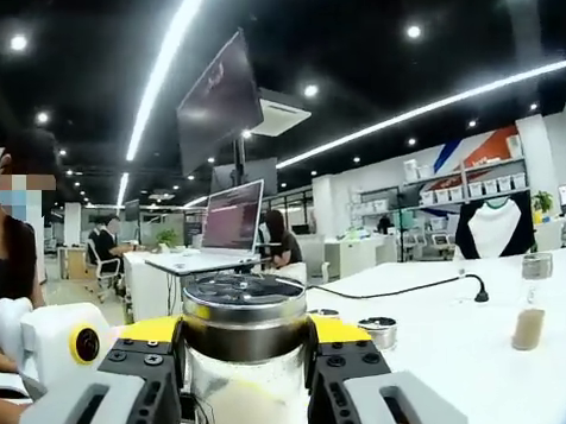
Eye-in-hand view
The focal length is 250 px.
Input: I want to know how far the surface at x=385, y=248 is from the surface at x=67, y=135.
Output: Around 5.82 m.
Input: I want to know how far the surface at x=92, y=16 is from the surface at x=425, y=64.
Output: Around 3.83 m.
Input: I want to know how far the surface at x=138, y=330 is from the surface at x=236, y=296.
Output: Around 0.04 m.
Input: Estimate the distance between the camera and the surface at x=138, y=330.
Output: Around 0.07 m.
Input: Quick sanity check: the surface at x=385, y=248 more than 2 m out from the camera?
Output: Yes.
